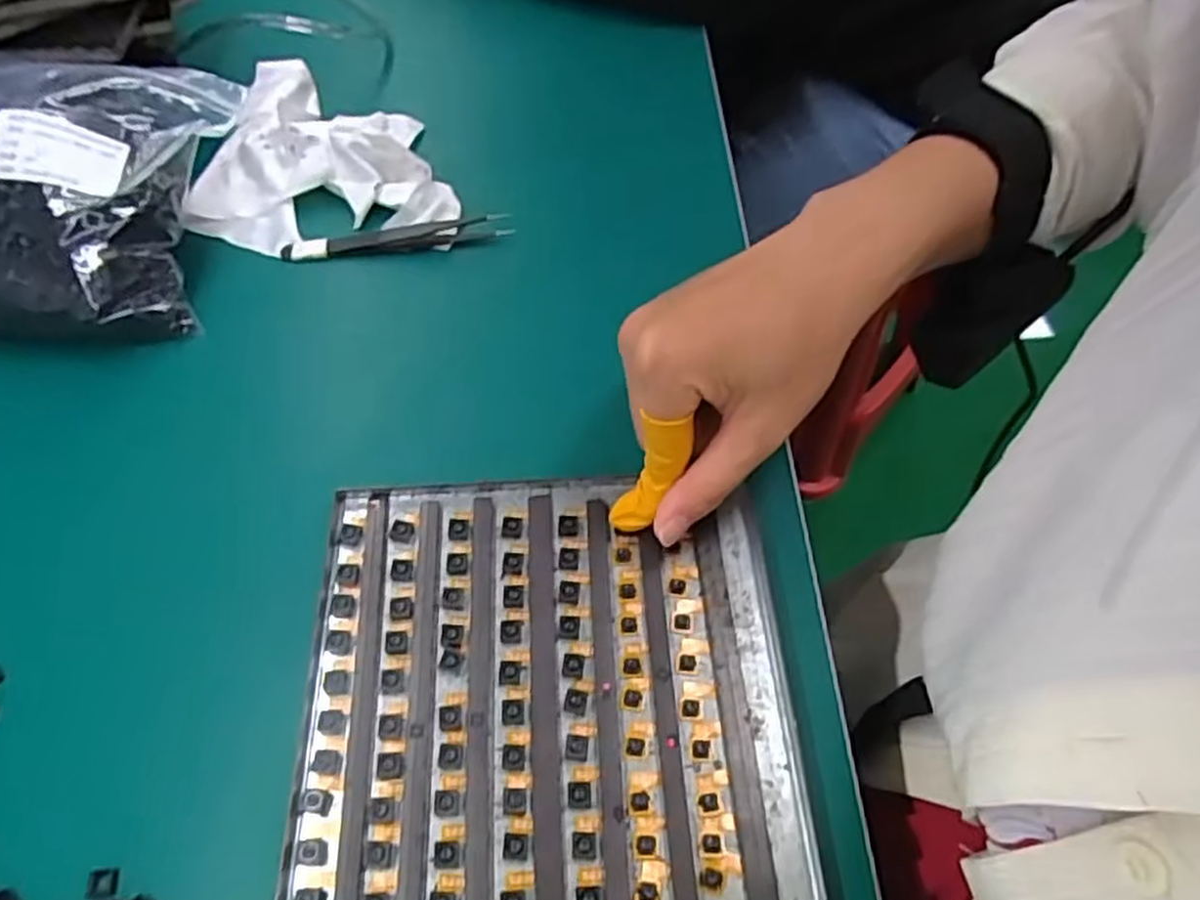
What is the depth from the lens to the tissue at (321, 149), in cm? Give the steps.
Edges: (183, 204), (462, 206)
Real size across the line of sight ≈ 16.6 cm
Apparent size = √((462 - 183)² + (206 - 204)²) = 279 px
Focal length ≈ 780 px
Distance from the camera = focal length × real size / apparent size = 780 × 16.6 / 279 = 46.4 cm
